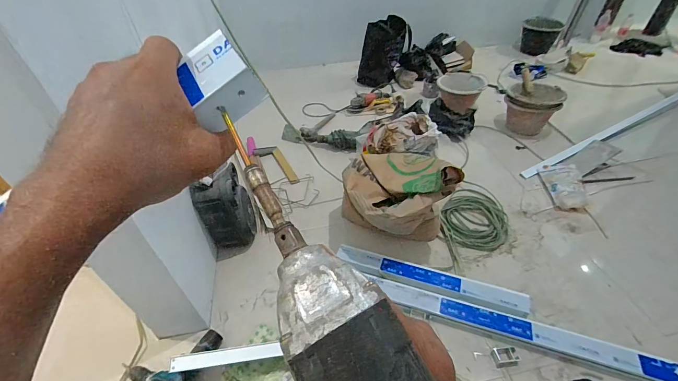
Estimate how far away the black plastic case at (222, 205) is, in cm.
108.0
